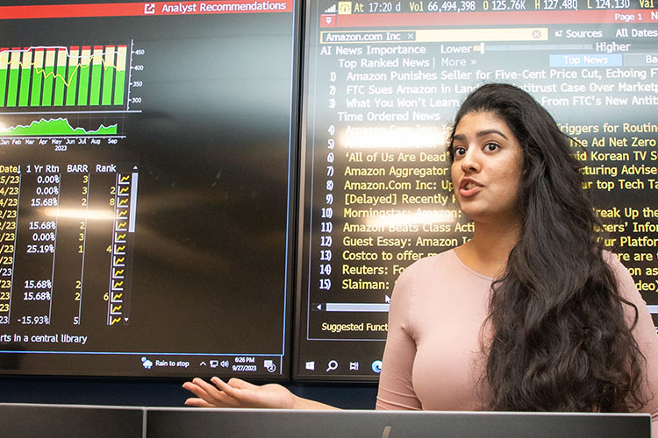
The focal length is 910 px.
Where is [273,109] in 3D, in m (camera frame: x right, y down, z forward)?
(-0.14, -0.26, 2.24)

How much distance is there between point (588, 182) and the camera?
220 cm

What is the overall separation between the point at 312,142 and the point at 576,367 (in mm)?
935

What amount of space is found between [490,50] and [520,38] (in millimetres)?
75

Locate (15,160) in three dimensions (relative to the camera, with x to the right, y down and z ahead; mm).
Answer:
(-775, -147, 2201)

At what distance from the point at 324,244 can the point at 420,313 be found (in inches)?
19.1

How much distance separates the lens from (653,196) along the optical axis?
7.18 feet

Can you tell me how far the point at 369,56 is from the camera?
2295 mm

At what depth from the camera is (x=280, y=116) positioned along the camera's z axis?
2.23 m

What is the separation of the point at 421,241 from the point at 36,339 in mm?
931

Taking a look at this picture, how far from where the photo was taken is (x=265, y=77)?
2261mm

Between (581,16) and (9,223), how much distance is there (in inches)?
57.5

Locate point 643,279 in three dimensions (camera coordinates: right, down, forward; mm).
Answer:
(689, 140, 2131)

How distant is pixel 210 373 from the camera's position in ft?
6.72

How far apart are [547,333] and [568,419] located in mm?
689

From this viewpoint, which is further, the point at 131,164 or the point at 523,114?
the point at 131,164

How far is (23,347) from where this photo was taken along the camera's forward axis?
206 centimetres

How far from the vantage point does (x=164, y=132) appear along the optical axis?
222 centimetres

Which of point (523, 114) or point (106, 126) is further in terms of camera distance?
point (106, 126)

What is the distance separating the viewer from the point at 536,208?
1.72 metres
